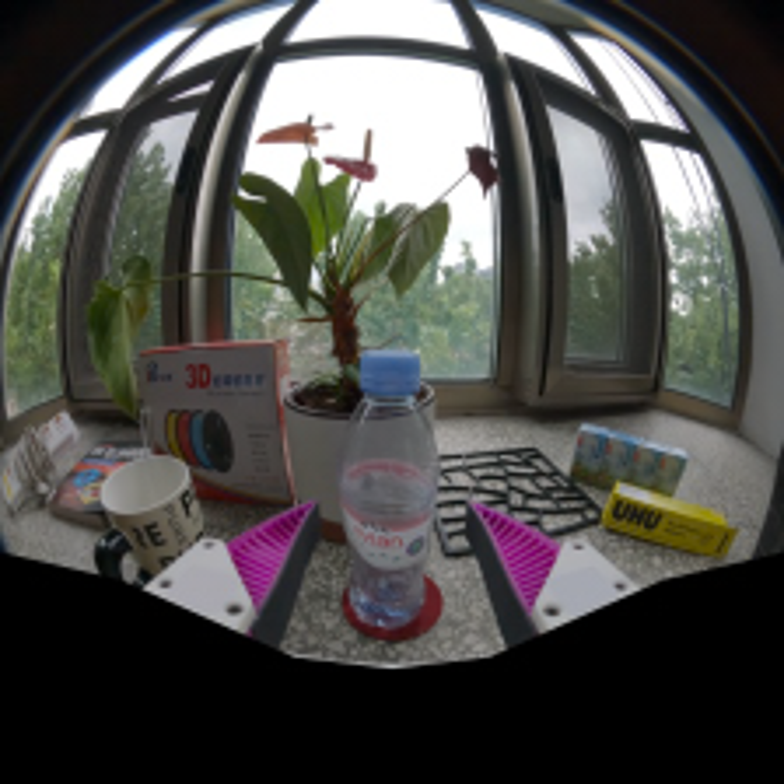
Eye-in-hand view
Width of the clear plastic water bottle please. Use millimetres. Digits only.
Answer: 53
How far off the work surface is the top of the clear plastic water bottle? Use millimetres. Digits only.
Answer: 219
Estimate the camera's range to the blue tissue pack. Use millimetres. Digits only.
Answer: 370
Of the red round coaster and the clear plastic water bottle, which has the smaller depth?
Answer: clear plastic water bottle
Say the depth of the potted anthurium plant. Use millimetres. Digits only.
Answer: 314
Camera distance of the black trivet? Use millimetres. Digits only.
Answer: 418
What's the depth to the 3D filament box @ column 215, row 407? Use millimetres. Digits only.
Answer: 319
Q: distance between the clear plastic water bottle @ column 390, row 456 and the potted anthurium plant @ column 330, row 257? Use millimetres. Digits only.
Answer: 250
